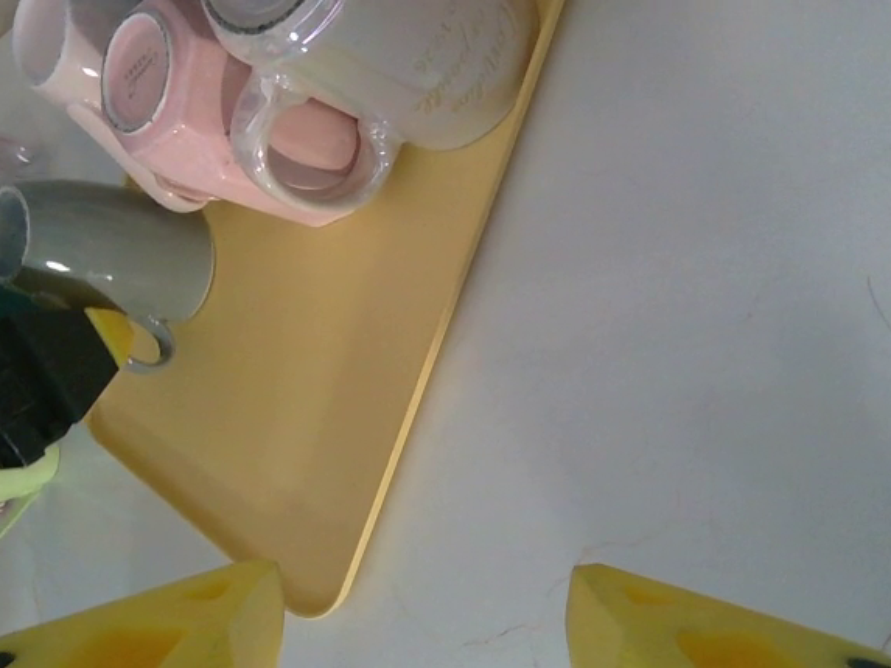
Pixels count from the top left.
<question>In the camera image, is it false that the white mug at (428, 70) isn't on the pink mug at (173, 84)'s right?</question>
<answer>yes</answer>
<question>A cursor meant for the pink mug at (173, 84) was placed on the white mug at (428, 70) by mistake. Which direction, as seen in this photo, corrects it: right or left?</question>
<answer>left</answer>
